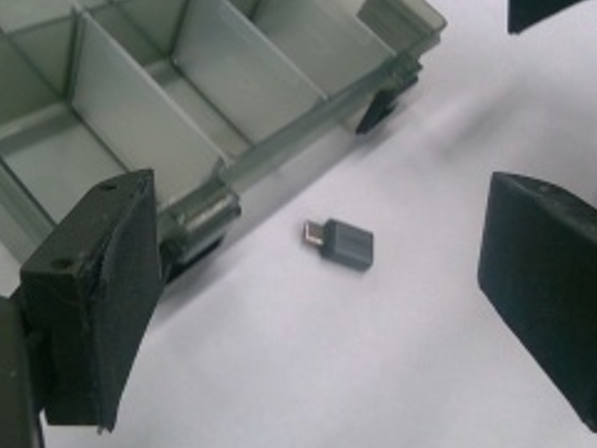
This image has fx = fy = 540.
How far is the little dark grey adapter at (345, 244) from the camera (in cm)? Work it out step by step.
Physical span ≈ 2.7 cm
Endpoints: (301, 228), (371, 254)
Span in pixels = √((371 − 301)² + (254 − 228)²) = 75 px
Depth = focal length × physical span / span in pixels = 540 × 2.7 / 75 = 19.4 cm
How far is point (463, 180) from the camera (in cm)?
25.3
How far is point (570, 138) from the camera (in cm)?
31.3
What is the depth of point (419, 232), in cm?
22.3
